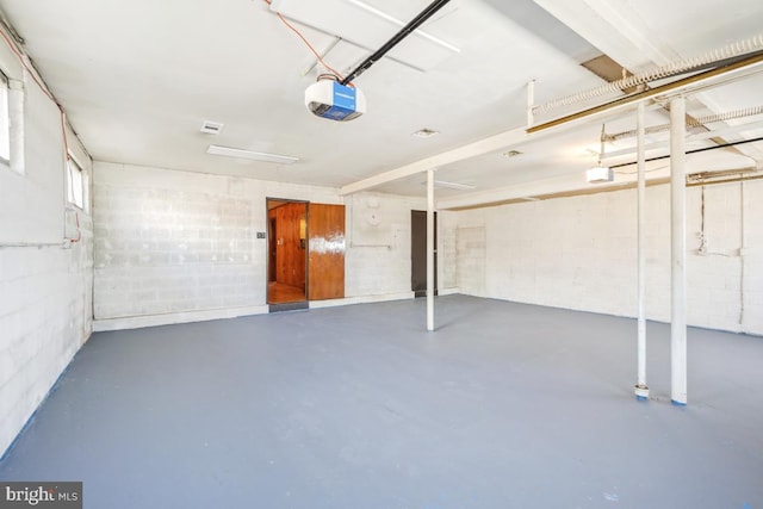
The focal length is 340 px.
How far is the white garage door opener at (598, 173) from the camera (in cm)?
374.6
